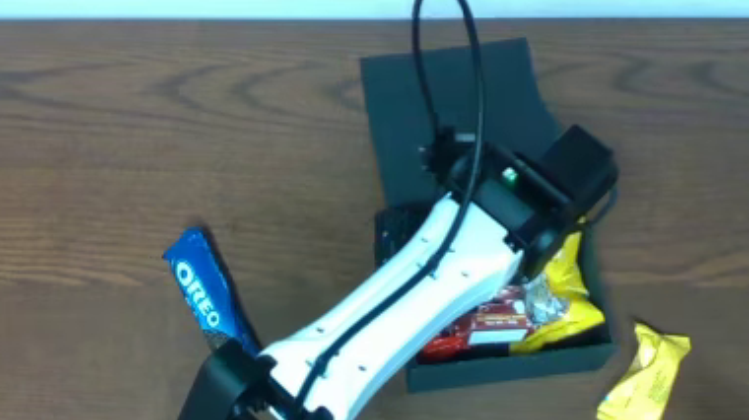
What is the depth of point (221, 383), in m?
0.498
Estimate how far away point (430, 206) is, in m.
0.743
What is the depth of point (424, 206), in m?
0.742
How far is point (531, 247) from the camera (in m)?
0.564
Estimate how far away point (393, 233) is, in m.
0.759
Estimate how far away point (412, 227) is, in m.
0.742
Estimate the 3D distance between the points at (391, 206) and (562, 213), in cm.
21.4
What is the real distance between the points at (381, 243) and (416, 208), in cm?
4.3
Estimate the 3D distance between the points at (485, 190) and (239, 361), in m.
0.195
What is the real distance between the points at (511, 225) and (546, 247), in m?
0.033
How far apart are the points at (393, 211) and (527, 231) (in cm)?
21.3
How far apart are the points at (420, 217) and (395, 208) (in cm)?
2.7
